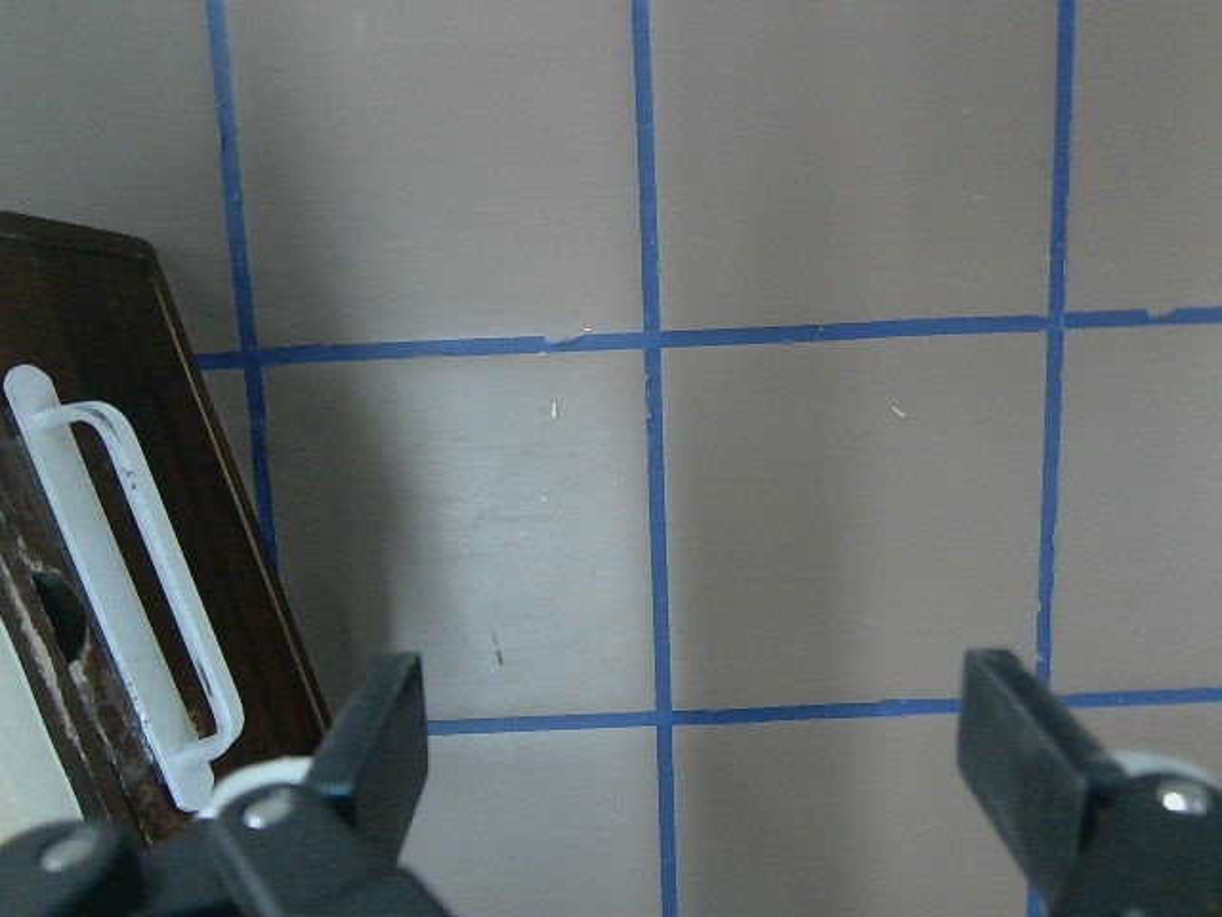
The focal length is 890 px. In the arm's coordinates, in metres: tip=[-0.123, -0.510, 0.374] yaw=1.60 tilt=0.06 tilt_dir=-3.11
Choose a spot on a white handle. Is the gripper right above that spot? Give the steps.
White handle: pixel (44, 421)
Going straight down, the gripper lands at: (661, 428)
Offset right in the image ≈ -0.254 m
Offset up in the image ≈ 0.027 m
Image right, in the arm's axes = (cos(yaw), sin(yaw)) = (cos(1.60), sin(1.60)) = (-0.029, 1.000)
Image up, in the arm's axes = (-sin(yaw), cos(yaw)) = (-1.000, -0.029)
Move = offset right · image right + offset up · image up = -0.254 · (-0.029, 1.000) + 0.027 · (-1.000, -0.029) = (-0.020, -0.255) m
Target = tip + move = (-0.123, -0.510) + (-0.020, -0.255) = (-0.143, -0.765) m
Length of the move = √((-0.020)² + (-0.255)²) = 0.256 m
Lined up (within 0.02 m)? 0.256 ≥ 0.02, so no
